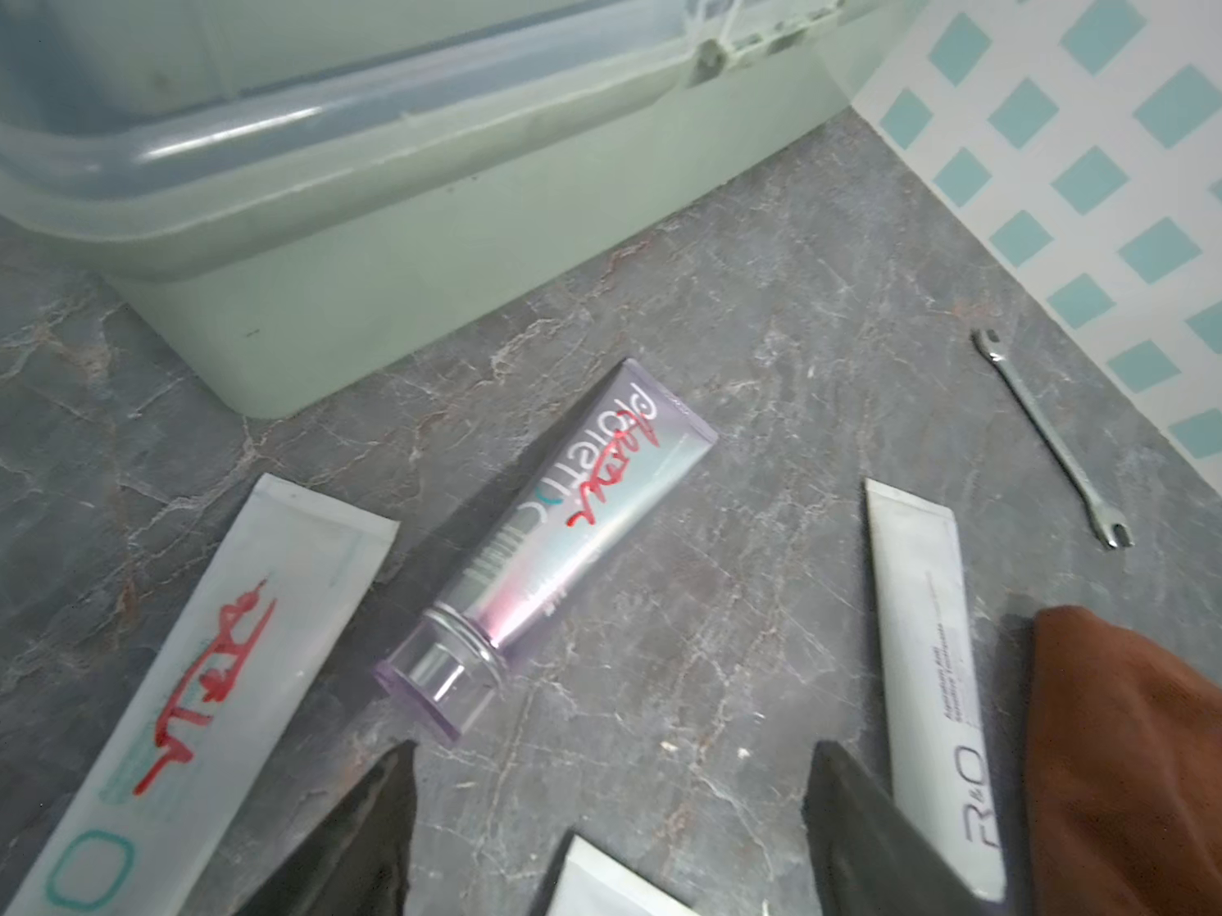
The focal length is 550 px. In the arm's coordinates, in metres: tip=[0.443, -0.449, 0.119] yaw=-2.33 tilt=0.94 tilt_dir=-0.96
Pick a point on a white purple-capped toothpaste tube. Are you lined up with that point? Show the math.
White purple-capped toothpaste tube: pixel (641, 438)
Where the gripper would land, going straight down: (525, 776)
Gap right in the picture ~ 0.038 m
Gap up in the picture ~ 0.115 m
Picture right, in the arm's axes = (cos(yaw), sin(yaw)) = (cos(-2.33), sin(-2.33)) = (-0.688, -0.725)
Picture up, in the arm's axes = (-sin(yaw), cos(yaw)) = (0.725, -0.688)
Move = gap right * picture right + gap up * picture up = 0.038 * (-0.688, -0.725) + 0.115 * (0.725, -0.688) = (0.057, -0.107) m
Target = tip + move = (0.443, -0.449) + (0.057, -0.107) = (0.500, -0.556) m
Distance to move = sqrt(0.057**2 + (-0.107)**2) = 0.121 m
Lined up (within 0.02 m)? 0.121 >= 0.02, so no
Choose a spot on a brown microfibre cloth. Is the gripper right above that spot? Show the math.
Brown microfibre cloth: pixel (1187, 790)
Where the gripper would land, going straight down: (525, 776)
Gap right in the picture ~ 0.279 m
Gap up in the picture ~ -0.007 m
Picture right, in the arm's axes = (cos(yaw), sin(yaw)) = (cos(-2.33), sin(-2.33)) = (-0.688, -0.725)
Picture up, in the arm's axes = (-sin(yaw), cos(yaw)) = (0.725, -0.688)
Move = gap right * picture right + gap up * picture up = 0.279 * (-0.688, -0.725) + (-0.007) * (0.725, -0.688) = (-0.197, -0.197) m
Target = tip + move = (0.443, -0.449) + (-0.197, -0.197) = (0.246, -0.646) m
Distance to move = sqrt((-0.197)**2 + (-0.197)**2) = 0.279 m
Lined up (within 0.02 m)? 0.279 >= 0.02, so no
